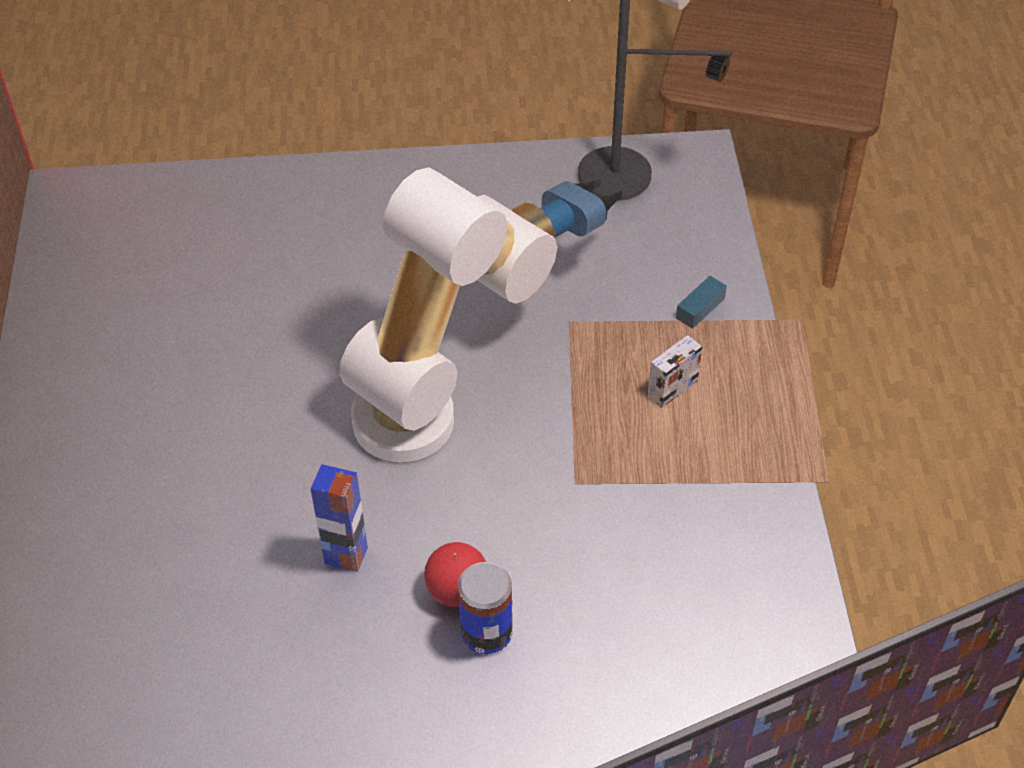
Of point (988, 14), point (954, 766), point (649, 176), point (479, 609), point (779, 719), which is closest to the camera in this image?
point (779, 719)

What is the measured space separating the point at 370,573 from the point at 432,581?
0.115 meters

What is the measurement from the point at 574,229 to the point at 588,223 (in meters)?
0.033

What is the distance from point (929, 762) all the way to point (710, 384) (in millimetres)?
891

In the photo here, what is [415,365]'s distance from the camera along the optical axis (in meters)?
2.047

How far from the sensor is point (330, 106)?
3.740 meters

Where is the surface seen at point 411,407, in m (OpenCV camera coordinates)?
(-0.134, 0.031, 2.060)

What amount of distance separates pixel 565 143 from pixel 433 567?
2.916 ft

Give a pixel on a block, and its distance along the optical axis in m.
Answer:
(701, 302), 2.294 m

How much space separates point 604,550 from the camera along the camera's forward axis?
81.01 inches

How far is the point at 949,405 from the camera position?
10.331 ft

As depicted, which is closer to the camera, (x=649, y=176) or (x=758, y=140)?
(x=649, y=176)

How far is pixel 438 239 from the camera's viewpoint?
1.941 m

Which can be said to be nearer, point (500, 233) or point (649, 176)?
point (500, 233)

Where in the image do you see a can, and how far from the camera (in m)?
[485,608], 1.868 m

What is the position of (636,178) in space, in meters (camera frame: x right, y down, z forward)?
(0.201, -0.331, 2.485)

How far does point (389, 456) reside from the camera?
213.8cm

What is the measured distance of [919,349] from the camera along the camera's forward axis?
3.243 m

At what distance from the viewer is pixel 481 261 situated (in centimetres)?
199.6
